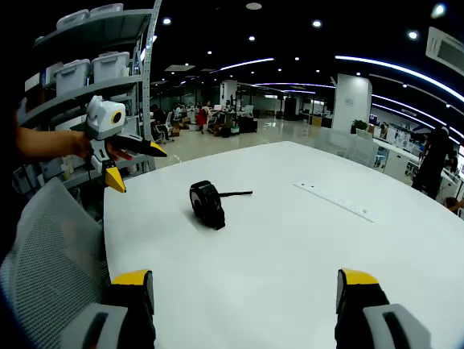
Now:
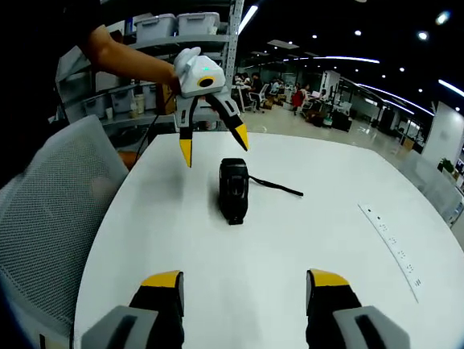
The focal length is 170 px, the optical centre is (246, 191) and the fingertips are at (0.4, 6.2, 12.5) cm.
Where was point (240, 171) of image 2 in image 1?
[211, 188]
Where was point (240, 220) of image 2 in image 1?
[223, 223]
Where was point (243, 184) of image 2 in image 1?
[216, 196]
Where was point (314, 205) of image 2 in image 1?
[265, 197]
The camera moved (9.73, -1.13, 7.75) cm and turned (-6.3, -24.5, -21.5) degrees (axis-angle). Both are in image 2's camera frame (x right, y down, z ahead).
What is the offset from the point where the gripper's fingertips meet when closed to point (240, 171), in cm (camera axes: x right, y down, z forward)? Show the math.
Match in image 1: (211, 188)
Lens distortion: small
With the camera's turn undone = (211, 188) rotated by (6.3, 24.5, 21.5) degrees = (290, 170)
Disparity in x = 290 − 240 = 50 px
Pixels from centre = 290 − 246 = 44 px
Depth = (focal length × move right − pixels from centre × move ahead) ÷ disparity = (170 × 9.73 − 44 × 7.75) ÷ 50 = (1654.1 − 341) ÷ 50 = 1313.1 ÷ 50 = 26.3 cm
Right of the camera = (x − centre x) × depth ÷ focal length = (240 − 246) × 26.3 ÷ 170 = -0.9 cm
Down from the camera = (y − centre y) × depth ÷ focal length = (171 − 191) × 26.3 ÷ 170 = -3.1 cm
From the fingertips = (right, down, depth) − fingertips = (-0.9, -3.1, 26.3) − (0.4, 6.2, 12.5) = (-1.3, -9.3, 13.8) cm
If I closed now, would that point be between the fingertips? no
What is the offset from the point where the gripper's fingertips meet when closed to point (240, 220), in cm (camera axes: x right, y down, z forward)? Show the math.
Match in image 1: (223, 223)
Lens distortion: small
With the camera's turn undone = (223, 223) rotated by (6.3, 24.5, 21.5) degrees = (288, 208)
Disparity in x = 288 − 240 = 48 px
Pixels from centre = 288 − 246 = 42 px
Depth = (focal length × move right − pixels from centre × move ahead) ÷ disparity = (170 × 9.73 − 42 × 7.75) ÷ 48 = (1654.1 − 325.5) ÷ 48 = 1328.6 ÷ 48 = 27.7 cm
Right of the camera = (x − centre x) × depth ÷ focal length = (240 − 246) × 27.7 ÷ 170 = -1.0 cm
Down from the camera = (y − centre y) × depth ÷ focal length = (220 − 191) × 27.7 ÷ 170 = 4.7 cm
From the fingertips = (right, down, depth) − fingertips = (-1.0, 4.7, 27.7) − (0.4, 6.2, 12.5) = (-1.4, -1.5, 15.2) cm
If I closed now, would that point be between the fingertips? no
